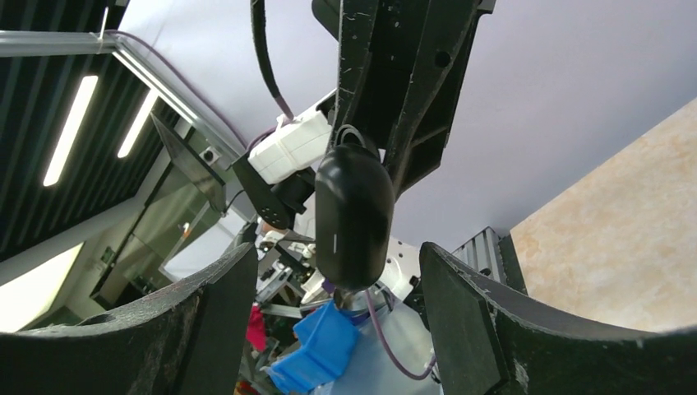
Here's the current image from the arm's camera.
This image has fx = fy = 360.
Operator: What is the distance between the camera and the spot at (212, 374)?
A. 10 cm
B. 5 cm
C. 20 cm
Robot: A
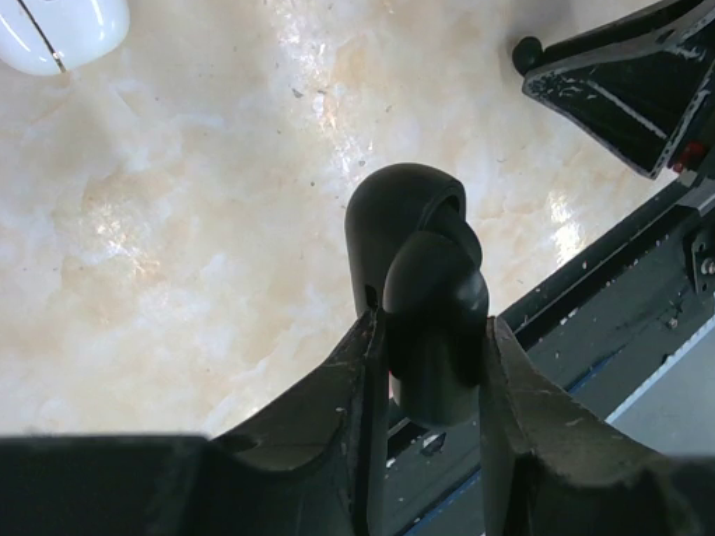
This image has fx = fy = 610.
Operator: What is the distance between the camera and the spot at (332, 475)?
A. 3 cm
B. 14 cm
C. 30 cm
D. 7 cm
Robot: D
